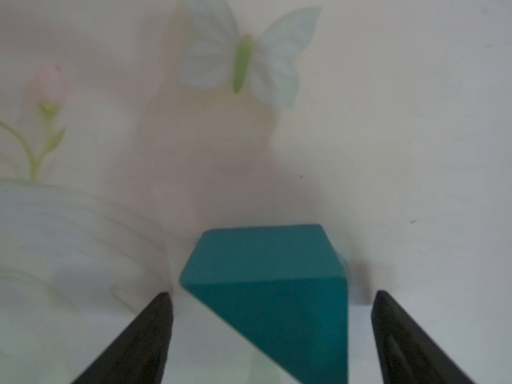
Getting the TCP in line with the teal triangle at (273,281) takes 0.1 cm left and 2.9 cm up.
